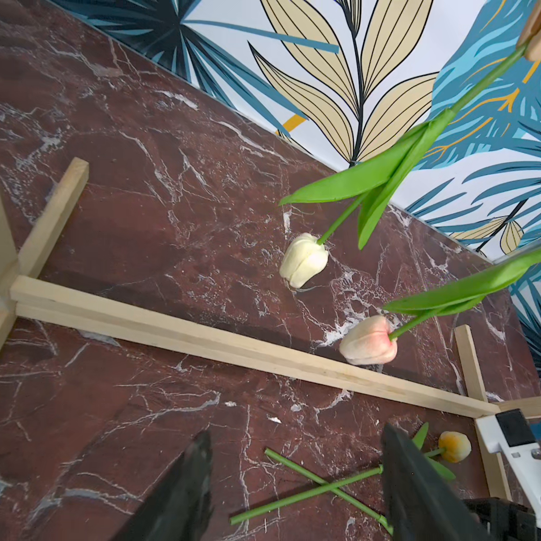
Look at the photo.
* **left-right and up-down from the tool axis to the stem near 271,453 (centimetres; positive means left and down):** [2.7, 19.3]
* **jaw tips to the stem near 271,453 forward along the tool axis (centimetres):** 12.3
